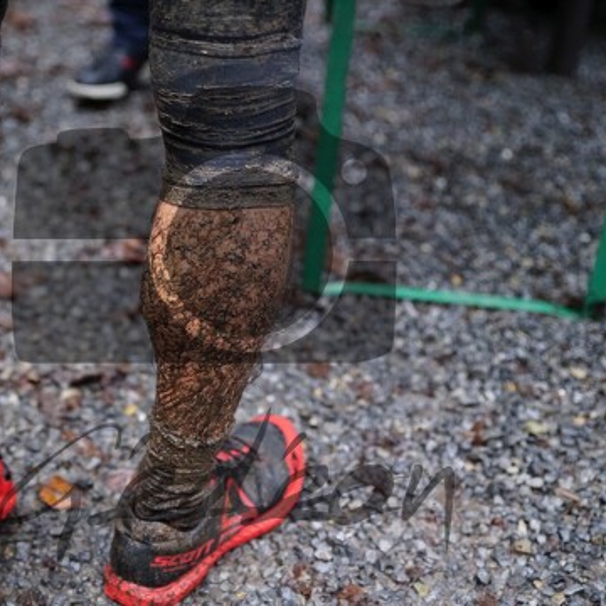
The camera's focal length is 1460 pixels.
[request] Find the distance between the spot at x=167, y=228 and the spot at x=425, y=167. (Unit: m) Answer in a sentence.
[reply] The straight-line distance between the spot at x=167, y=228 and the spot at x=425, y=167 is 1.19 m.
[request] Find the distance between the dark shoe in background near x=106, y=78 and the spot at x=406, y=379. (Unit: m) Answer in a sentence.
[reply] The straight-line distance between the dark shoe in background near x=106, y=78 and the spot at x=406, y=379 is 1.03 m.
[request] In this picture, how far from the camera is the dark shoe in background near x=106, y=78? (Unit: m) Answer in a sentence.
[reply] From the lens, the dark shoe in background near x=106, y=78 is about 2.81 m away.
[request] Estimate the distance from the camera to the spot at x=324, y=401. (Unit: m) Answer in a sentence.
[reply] Measured from the camera, the spot at x=324, y=401 is 2.03 m away.
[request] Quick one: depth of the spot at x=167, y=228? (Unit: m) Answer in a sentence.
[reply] In camera coordinates, the spot at x=167, y=228 has a depth of 1.57 m.
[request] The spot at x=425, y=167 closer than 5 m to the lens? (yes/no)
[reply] Yes.
